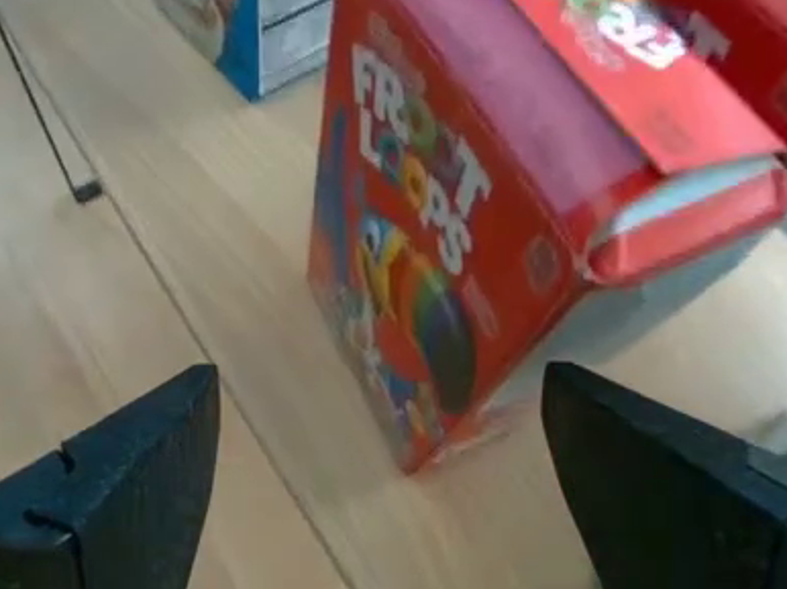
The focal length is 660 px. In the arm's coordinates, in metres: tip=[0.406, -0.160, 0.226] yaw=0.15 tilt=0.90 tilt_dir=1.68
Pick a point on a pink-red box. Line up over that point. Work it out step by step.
Pink-red box: pixel (463, 215)
Spot straight below the gripper: (351, 503)
Offset right in the picture ≈ 0.011 m
Offset up in the picture ≈ 0.026 m
Picture right, in the arm's axes = (cos(yaw), sin(yaw)) = (cos(0.15), sin(0.15)) = (0.989, 0.149)
Picture up, in the arm's axes = (-sin(yaw), cos(yaw)) = (-0.149, 0.989)
Move = offset right × picture right + offset up × picture up = 0.011 × (0.989, 0.149) + 0.026 × (-0.149, 0.989) = (0.007, 0.027) m
Goal = tip + move = (0.406, -0.160) + (0.007, 0.027) = (0.413, -0.133) m
Distance to move = √(0.007² + 0.027²) = 0.028 m
Lined up already (within 0.02 m)? 0.028 ≥ 0.02, so no
